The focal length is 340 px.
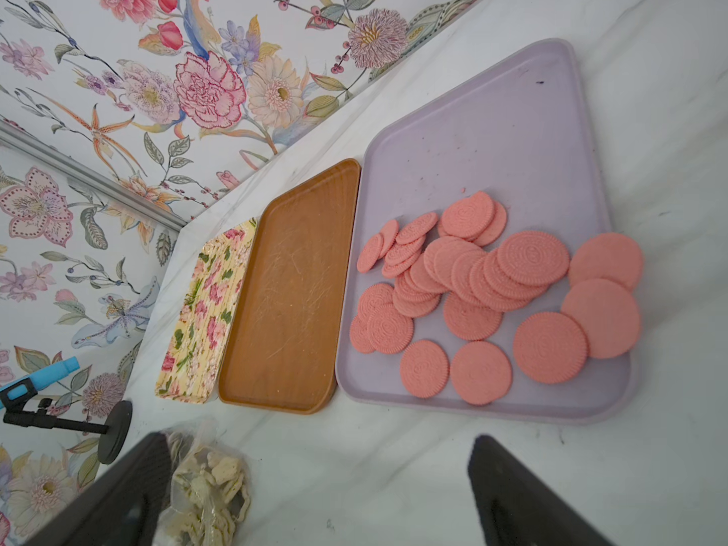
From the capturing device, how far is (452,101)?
38.6 cm

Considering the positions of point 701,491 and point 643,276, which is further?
point 643,276

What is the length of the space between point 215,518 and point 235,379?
15.2 centimetres

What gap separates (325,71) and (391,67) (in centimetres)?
10.5

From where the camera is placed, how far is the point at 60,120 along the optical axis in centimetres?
62.5

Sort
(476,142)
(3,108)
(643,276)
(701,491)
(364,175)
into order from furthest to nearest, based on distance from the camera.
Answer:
(3,108) > (364,175) > (476,142) > (643,276) > (701,491)

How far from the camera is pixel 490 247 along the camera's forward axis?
294mm

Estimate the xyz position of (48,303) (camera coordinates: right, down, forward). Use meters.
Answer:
(-0.703, 0.064, 0.661)

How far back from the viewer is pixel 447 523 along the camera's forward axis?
239 mm

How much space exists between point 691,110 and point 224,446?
520 millimetres

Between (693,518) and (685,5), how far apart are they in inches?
12.35

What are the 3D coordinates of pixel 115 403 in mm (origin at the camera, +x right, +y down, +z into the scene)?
(-593, 289, 730)

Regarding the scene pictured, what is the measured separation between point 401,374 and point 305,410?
110mm

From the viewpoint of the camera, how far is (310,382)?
0.360 meters

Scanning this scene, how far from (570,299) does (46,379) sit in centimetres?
79.8

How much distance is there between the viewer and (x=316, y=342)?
1.239ft

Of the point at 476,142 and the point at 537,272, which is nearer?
the point at 537,272

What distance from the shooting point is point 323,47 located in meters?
0.512

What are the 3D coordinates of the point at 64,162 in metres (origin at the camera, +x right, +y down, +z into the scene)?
(-0.715, -0.245, 0.708)

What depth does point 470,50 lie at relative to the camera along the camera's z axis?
0.409 m

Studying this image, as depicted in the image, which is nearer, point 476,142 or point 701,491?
point 701,491

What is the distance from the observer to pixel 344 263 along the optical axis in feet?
1.303

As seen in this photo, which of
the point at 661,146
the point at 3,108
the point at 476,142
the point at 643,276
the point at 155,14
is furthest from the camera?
the point at 3,108
